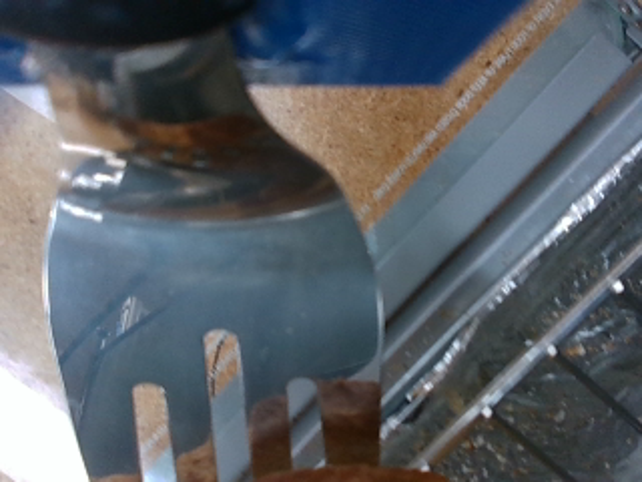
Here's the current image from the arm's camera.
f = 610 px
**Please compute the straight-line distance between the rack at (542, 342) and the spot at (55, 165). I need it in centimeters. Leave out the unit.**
19.9

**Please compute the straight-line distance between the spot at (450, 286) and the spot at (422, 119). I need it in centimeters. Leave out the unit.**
9.1

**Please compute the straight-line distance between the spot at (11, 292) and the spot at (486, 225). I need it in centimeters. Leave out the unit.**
19.5

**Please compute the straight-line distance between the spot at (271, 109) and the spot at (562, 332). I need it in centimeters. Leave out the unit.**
15.2

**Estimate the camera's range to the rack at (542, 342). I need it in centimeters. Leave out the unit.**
12.3

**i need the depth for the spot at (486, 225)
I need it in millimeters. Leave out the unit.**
176

